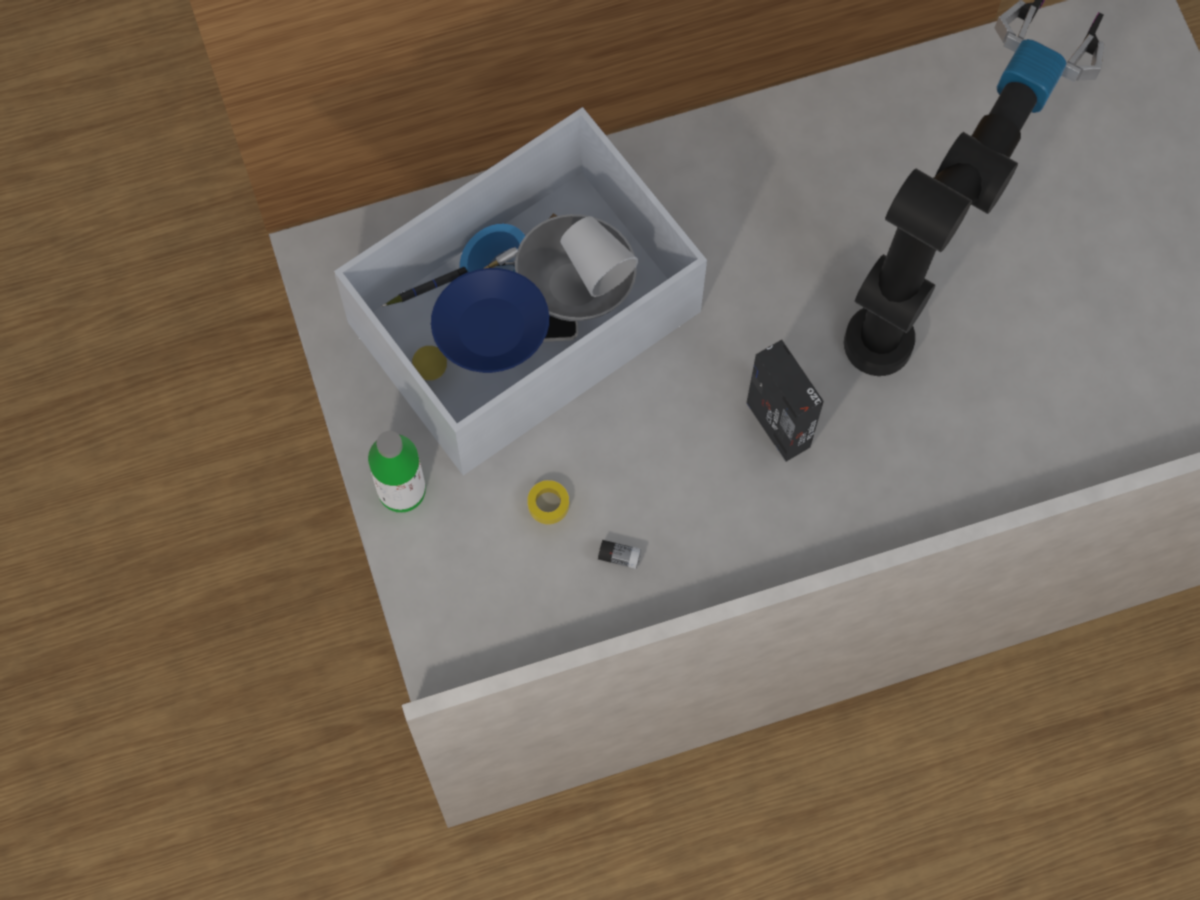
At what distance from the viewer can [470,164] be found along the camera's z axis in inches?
147.36

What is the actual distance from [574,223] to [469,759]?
726 mm

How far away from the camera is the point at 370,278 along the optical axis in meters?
2.83

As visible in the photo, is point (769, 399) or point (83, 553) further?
point (83, 553)

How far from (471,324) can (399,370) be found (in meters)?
0.11

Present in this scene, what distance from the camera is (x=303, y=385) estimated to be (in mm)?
3645

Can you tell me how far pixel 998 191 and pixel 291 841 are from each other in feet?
5.01

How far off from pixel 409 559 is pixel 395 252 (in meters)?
0.39

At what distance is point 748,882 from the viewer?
3394 mm

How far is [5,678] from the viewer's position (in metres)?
3.49

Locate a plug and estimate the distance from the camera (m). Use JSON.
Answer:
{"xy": [503, 257], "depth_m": 2.820}

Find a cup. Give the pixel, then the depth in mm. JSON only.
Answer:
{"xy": [597, 256], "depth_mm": 2775}

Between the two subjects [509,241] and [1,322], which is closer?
[509,241]

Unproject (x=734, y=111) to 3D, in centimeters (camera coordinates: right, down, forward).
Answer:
(18.1, -45.6, 302.5)

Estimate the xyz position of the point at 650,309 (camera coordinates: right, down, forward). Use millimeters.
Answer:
(63, -175, 2790)

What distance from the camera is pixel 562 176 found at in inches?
116.57

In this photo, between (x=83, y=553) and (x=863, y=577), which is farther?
(x=83, y=553)

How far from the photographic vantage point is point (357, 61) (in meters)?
3.31

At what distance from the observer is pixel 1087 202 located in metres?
2.98
